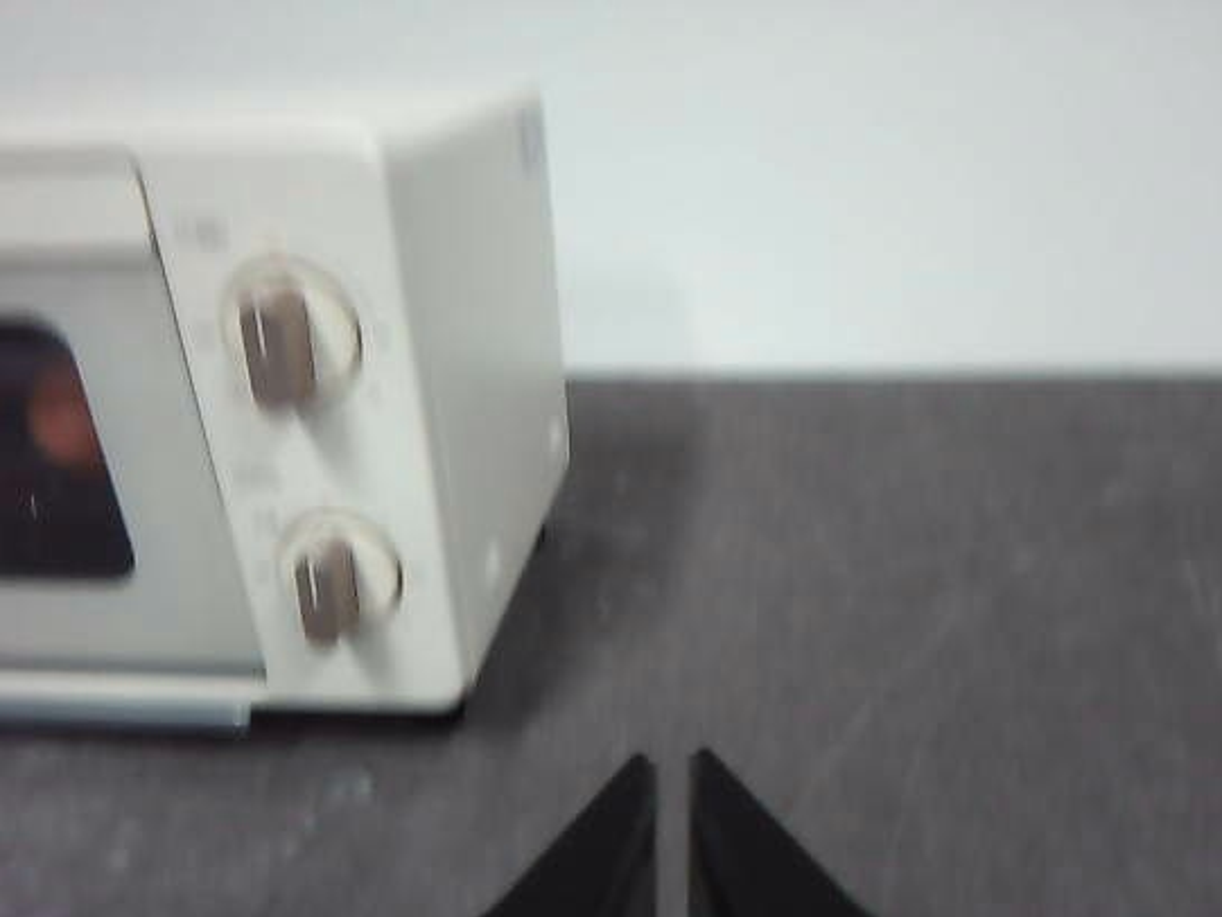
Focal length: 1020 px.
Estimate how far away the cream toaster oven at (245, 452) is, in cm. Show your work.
Real size: about 18.3 cm
Edges: (241, 112), (249, 715)
Apparent size = sqrt((249 - 241)^2 + (715 - 112)^2) = 603 px
Distance from the camera = focal length * real size / apparent size = 1020 * 18.3 / 603 = 31.0 cm
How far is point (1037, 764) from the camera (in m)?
0.34
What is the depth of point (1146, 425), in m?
0.60
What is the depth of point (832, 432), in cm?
60.5
